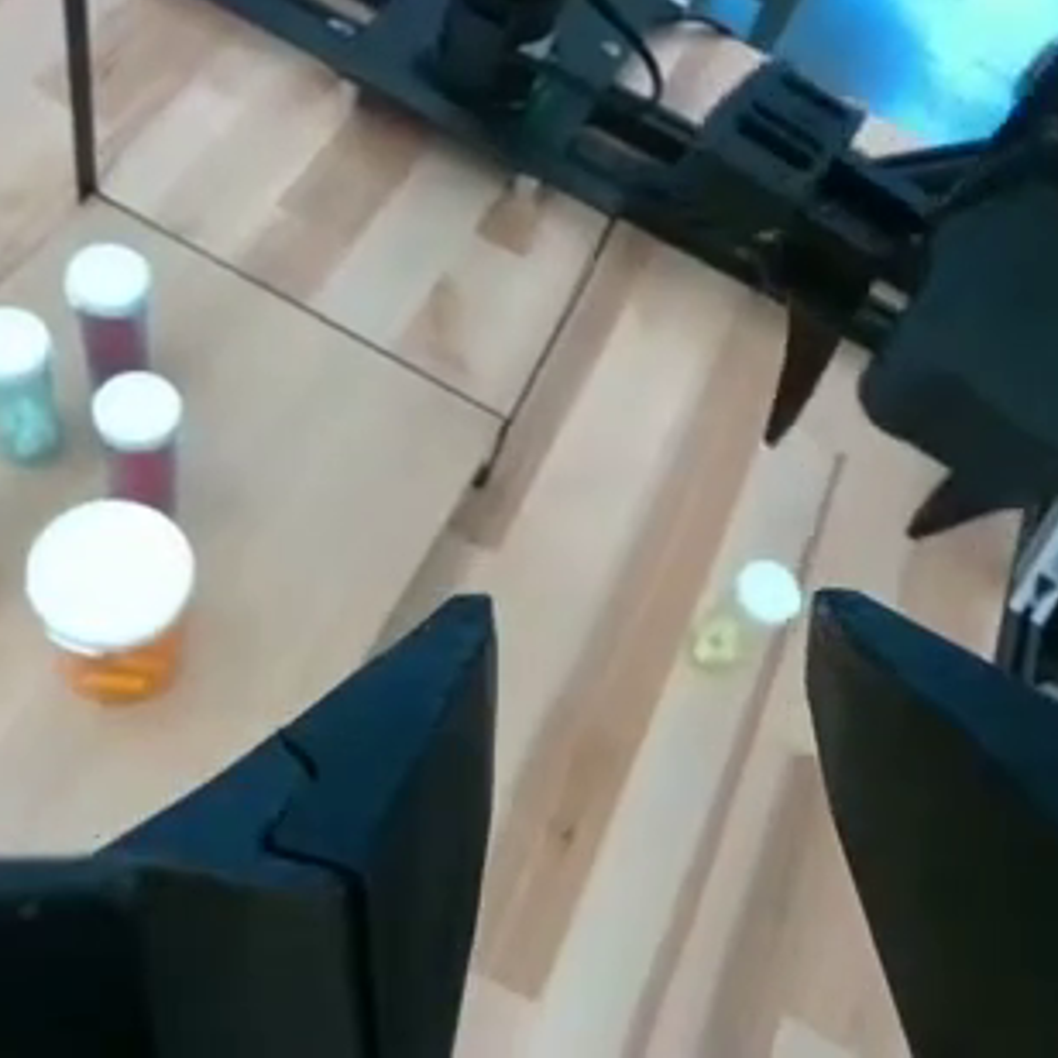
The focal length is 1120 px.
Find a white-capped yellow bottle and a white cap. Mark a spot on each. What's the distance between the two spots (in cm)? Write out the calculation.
White-capped yellow bottle: pixel (764, 599), depth ≈ 43.2 cm
White cap: pixel (108, 558), depth ≈ 32.2 cm
Gap across the image ≈ 21.3 cm
Depth gap = 43.2 - 32.2 = 11.0 cm
Straight-line distance = √(gap across the image² + depth gap²) = √(21.3² + 11.0²) = 24.0 cm
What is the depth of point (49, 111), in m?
0.533
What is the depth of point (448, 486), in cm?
43.9
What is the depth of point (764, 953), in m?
0.425
